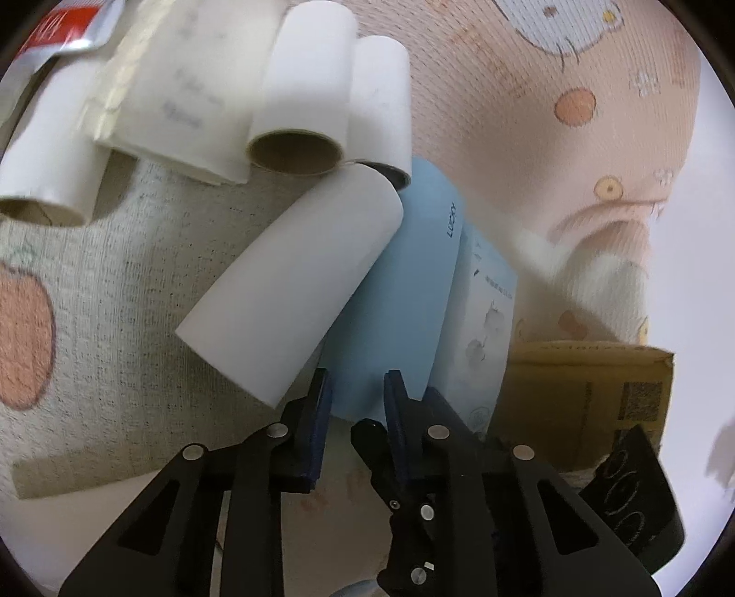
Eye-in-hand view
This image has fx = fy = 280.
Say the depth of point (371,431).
11.4cm
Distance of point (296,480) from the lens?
6.3cm
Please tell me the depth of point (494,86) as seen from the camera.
16.2cm
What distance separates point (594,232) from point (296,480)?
51.7cm
